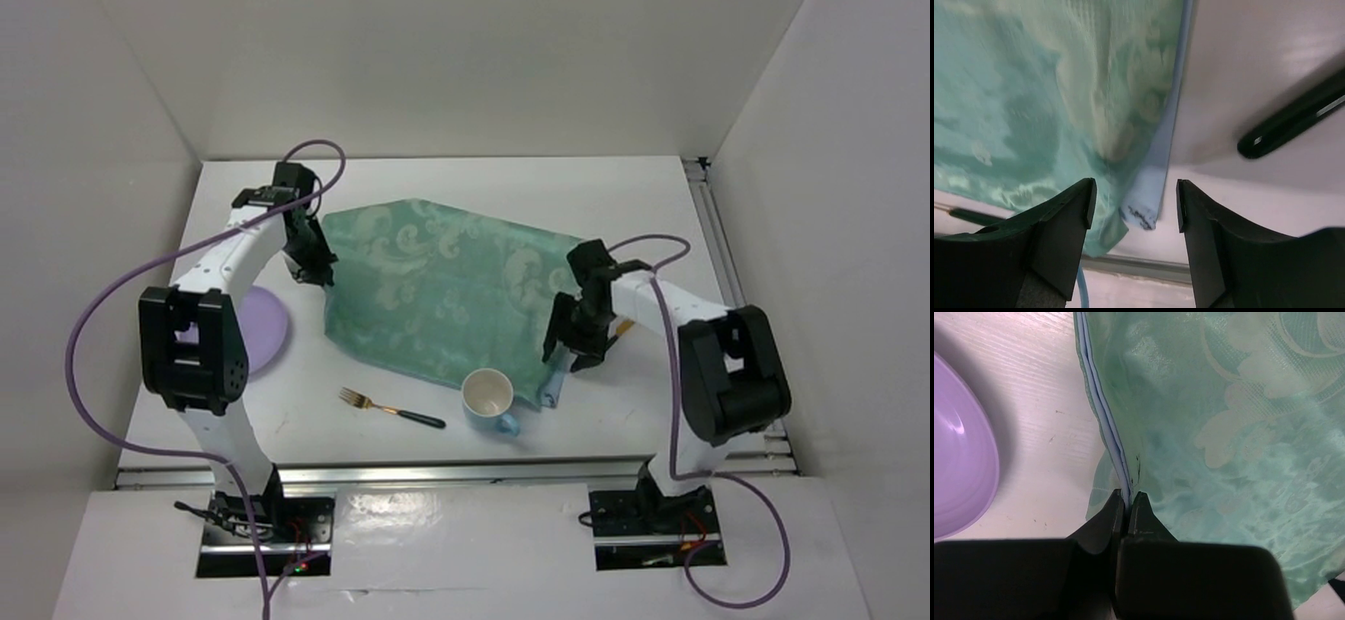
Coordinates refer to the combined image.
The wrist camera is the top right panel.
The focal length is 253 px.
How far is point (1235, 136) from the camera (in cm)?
13.0
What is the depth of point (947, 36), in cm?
12.6
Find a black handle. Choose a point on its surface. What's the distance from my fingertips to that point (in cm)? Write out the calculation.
Where the fingertips would meet: pixel (1135, 184), depth ≈ 14.9 cm
Black handle: pixel (1293, 121), depth ≈ 11.0 cm
Ahead = object depth - fingertip depth = 11.0 - 14.9 = -3.9 cm
Right of the fingertips ≈ 7.1 cm
Down from the fingertips ≈ -3.3 cm
Distance = sqrt(ahead^2 + right^2 + down^2) = sqrt((-3.9)^2 + 7.1^2 + (-3.3)^2) = 8.7 cm
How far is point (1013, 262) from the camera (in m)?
0.063
